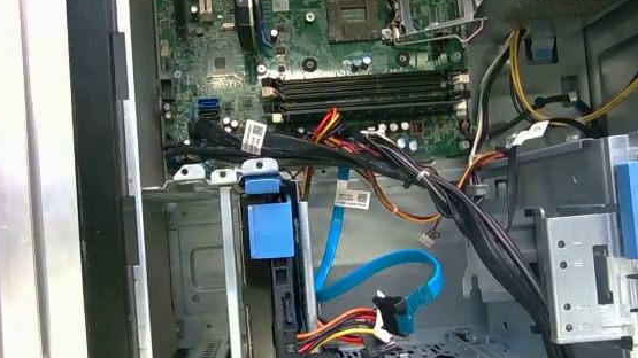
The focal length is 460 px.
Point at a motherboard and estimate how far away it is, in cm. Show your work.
Position in the image: (292, 18)
Endpoints: (158, 37), (470, 37)
Size in pixels = 470 - 158 = 312 px
Physical size: about 24.6 cm
Distance = focal length * physical size / size in pixels = 460 * 24.6 / 312 = 36.3 cm
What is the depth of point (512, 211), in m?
0.288
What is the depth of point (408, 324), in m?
0.176
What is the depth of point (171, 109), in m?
0.358
